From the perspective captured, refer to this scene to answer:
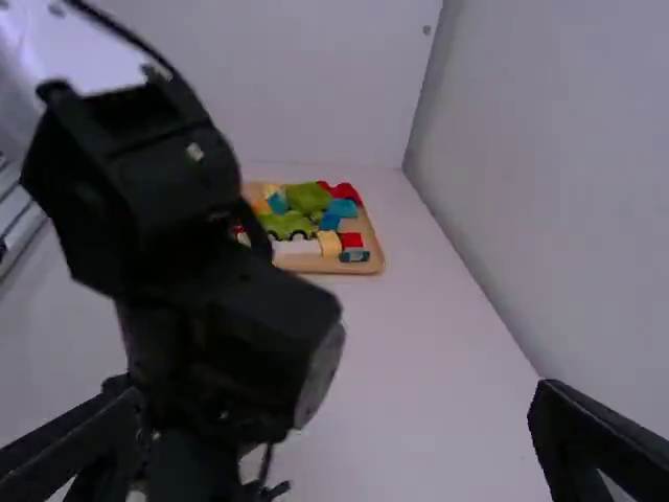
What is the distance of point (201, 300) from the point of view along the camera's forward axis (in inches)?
6.81

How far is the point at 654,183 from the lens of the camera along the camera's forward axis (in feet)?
1.358

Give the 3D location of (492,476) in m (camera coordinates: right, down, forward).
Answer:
(0.159, 0.224, 0.413)

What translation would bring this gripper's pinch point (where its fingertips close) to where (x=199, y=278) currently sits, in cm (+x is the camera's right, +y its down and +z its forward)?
(-6.2, -2.5, 8.9)

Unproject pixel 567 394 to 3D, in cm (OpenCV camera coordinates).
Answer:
(4.7, 2.8, 8.2)

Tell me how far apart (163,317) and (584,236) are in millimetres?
496

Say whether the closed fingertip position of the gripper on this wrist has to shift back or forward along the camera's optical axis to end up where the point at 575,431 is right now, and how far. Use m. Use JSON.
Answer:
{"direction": "back", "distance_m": 0.017}

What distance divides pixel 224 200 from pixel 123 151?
0.048m

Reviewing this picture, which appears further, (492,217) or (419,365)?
(492,217)

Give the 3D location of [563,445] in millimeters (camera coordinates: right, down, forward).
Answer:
(46, 38, 82)

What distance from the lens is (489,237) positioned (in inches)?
26.81

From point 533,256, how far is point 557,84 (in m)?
0.234

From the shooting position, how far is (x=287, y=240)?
66.4 cm

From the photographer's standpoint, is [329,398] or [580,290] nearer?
[329,398]

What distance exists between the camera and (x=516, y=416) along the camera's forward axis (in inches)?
18.73

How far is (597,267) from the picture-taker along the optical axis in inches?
18.82

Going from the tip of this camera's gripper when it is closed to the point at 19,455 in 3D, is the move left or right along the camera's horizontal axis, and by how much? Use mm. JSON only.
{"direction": "left", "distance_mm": 49}

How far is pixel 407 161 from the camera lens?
3.332 feet

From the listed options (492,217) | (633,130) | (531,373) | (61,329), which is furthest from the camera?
(492,217)

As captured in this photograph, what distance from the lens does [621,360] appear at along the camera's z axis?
1.456 ft

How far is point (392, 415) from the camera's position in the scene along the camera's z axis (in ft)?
1.478

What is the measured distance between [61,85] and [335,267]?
506 millimetres

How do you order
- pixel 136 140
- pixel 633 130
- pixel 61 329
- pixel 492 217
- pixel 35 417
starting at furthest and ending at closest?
1. pixel 492 217
2. pixel 61 329
3. pixel 633 130
4. pixel 35 417
5. pixel 136 140

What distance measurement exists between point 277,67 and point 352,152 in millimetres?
246

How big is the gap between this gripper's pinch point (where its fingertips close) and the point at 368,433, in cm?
36.8

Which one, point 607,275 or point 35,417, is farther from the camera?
point 607,275

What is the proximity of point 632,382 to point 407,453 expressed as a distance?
25.1 cm
